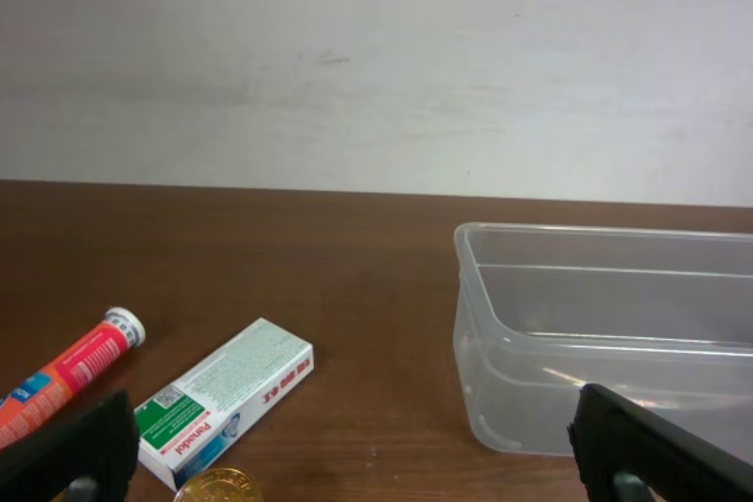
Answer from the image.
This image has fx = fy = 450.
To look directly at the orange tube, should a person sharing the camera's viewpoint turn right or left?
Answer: left
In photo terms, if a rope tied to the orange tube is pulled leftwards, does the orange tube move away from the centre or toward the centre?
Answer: away from the centre
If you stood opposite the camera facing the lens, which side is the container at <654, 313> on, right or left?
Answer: left
